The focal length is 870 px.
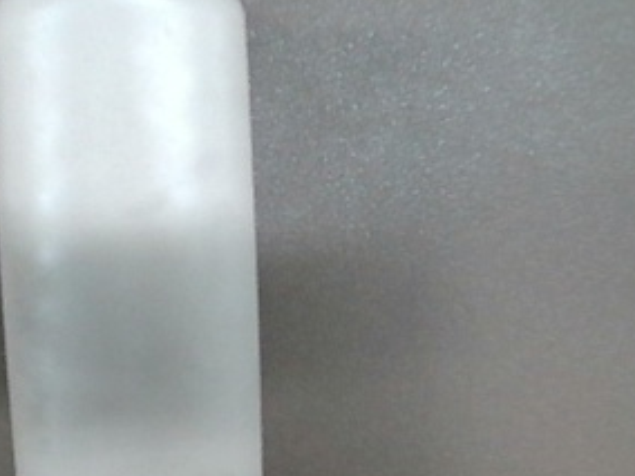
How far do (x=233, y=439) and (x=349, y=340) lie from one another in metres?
0.052

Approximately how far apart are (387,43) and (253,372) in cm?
7.5

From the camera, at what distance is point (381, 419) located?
0.583 ft

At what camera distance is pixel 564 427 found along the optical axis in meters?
0.182

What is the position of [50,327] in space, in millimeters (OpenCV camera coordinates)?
(-39, 13, 122)

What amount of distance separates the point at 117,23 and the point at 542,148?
94mm

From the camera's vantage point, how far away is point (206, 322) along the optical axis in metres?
0.125

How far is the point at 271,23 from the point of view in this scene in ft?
0.566

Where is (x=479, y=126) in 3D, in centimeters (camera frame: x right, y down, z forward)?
(3.1, -2.1, 17.8)

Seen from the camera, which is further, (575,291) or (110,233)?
(575,291)

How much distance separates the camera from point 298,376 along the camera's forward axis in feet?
0.576

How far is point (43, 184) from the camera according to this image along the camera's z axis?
0.121 m

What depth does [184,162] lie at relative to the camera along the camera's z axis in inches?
4.83

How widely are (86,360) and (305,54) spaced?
80 millimetres

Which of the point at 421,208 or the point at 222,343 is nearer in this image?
the point at 222,343

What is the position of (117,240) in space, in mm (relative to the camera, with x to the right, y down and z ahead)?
(-28, 0, 120)

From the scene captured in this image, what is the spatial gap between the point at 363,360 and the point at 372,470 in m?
0.023

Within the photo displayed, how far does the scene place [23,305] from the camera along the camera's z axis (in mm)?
124

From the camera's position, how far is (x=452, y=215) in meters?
0.178

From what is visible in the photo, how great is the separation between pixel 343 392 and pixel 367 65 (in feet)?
0.212
